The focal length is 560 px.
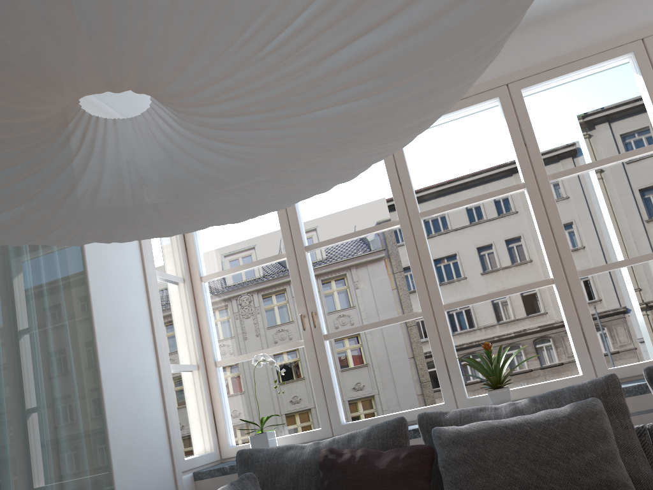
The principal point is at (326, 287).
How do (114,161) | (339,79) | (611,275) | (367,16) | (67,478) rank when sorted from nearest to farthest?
(367,16), (339,79), (114,161), (67,478), (611,275)

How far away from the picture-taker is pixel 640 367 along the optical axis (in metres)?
2.71

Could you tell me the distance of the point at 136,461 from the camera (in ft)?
8.33

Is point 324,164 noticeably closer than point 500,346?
Yes

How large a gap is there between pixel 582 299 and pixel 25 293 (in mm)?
2525

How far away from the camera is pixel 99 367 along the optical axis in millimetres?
2469

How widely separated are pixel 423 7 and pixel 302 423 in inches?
2462

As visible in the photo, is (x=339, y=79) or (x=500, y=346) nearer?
(x=339, y=79)

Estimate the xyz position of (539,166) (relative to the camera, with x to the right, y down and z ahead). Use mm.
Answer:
(1123, -638, 2969)

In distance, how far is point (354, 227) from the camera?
2419 inches

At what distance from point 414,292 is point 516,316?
422 inches

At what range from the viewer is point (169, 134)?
3.15 ft

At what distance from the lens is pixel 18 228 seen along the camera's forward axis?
1.09m

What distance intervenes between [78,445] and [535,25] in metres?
3.08

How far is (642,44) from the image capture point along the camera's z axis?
2906mm

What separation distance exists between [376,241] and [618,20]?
57834mm

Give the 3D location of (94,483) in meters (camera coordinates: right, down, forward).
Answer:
(-0.93, 0.78, 2.26)

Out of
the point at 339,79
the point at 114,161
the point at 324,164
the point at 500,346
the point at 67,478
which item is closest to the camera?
the point at 339,79

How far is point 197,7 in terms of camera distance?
624 mm

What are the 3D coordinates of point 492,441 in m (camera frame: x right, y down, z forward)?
(0.63, 0.58, 2.12)

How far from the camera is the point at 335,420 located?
309 centimetres

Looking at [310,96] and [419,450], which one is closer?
[310,96]

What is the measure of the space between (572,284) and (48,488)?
2.50 metres
